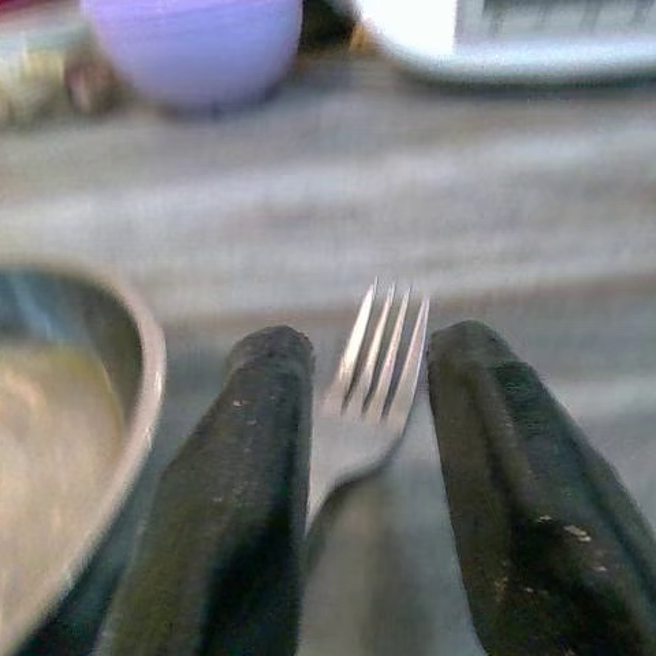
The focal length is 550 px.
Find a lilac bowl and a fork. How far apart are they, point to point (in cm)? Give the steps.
Lilac bowl: pixel (193, 55), depth ≈ 32.2 cm
Fork: pixel (362, 410), depth ≈ 14.4 cm
Offset across the image ≈ 20.2 cm
Depth offset = 32.2 - 14.4 = 17.8 cm
Straight-line distance = √(offset across the image² + depth offset²) = √(20.2² + 17.8²) = 26.9 cm
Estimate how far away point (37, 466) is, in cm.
13.7
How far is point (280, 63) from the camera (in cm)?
34.3
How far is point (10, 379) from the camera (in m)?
0.155
